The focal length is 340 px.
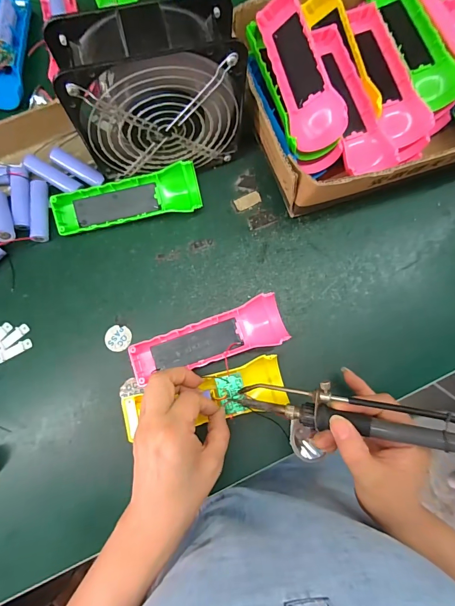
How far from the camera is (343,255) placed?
376 mm

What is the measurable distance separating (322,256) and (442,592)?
283 mm

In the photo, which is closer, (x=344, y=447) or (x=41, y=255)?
(x=344, y=447)

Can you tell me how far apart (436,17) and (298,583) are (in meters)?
0.512

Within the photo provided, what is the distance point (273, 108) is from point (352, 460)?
327 mm

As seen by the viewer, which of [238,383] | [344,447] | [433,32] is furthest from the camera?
[433,32]

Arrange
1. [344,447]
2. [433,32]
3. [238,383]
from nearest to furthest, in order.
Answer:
[344,447] < [238,383] < [433,32]

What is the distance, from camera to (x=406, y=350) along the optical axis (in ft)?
1.202

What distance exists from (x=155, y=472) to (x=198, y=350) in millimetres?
128

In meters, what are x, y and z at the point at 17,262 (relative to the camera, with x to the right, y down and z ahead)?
(-0.229, -0.044, 0.371)

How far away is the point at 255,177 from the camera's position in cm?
39.1

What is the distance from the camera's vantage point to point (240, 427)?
1.113ft

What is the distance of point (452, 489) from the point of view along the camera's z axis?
0.975 m

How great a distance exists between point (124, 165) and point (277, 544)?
35.0 cm

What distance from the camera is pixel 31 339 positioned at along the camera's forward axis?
355 millimetres

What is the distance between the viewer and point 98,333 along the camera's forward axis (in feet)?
1.171

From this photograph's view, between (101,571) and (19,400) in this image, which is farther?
(19,400)

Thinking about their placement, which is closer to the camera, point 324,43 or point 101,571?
point 101,571

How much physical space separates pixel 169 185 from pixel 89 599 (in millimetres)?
372

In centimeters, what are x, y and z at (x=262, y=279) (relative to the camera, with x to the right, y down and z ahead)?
(3.8, -2.5, 37.0)

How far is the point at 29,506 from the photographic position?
1.074ft

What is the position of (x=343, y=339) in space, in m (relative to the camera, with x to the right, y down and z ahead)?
(0.123, 0.039, 0.362)

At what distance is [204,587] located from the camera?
20.2cm
